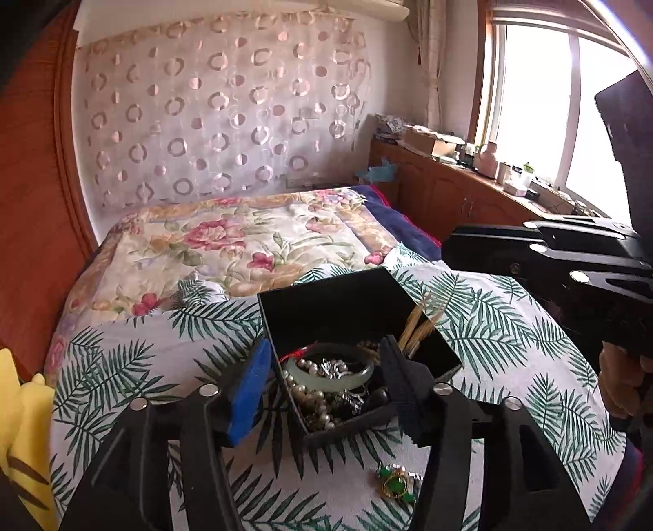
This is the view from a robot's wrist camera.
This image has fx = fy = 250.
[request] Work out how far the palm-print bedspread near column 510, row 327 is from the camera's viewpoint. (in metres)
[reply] about 0.264 metres
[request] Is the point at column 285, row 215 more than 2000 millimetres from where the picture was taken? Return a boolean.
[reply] false
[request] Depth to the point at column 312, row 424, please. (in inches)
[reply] about 6.3 inches
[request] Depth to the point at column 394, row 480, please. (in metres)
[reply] about 0.135 metres
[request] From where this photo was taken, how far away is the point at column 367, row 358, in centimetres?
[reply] about 20.1 centimetres
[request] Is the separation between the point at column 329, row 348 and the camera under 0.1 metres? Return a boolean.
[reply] false
